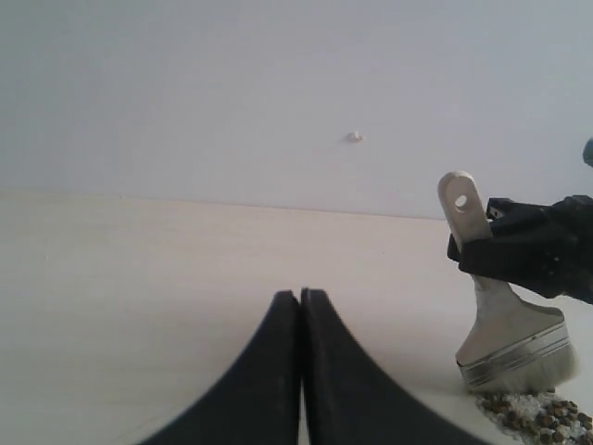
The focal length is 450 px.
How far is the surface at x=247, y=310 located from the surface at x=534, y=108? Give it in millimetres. Approximately 490 mm.
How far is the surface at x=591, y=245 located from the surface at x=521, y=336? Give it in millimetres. Approximately 93 mm.
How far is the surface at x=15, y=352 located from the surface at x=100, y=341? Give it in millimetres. Approximately 64 mm.
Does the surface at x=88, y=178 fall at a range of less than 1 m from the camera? Yep.
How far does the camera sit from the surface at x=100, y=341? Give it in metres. Approximately 0.396 m.
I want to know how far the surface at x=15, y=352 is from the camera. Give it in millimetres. Approximately 376 mm.
